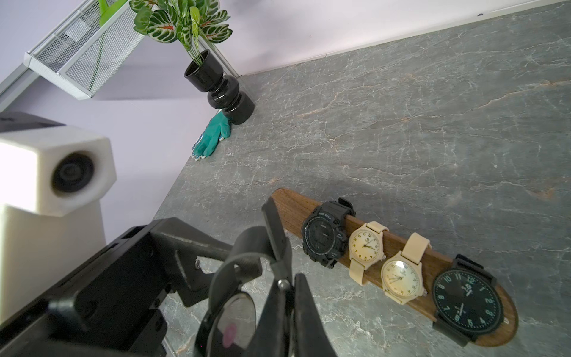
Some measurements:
In this image, is the sport watch at 324,235 narrower than 0.024m? Write 1 for yes and 0 for no. 0
Please report the distance between the lens and the sport watch at 324,235. Report lengths in meters. No need to be exact. 0.22
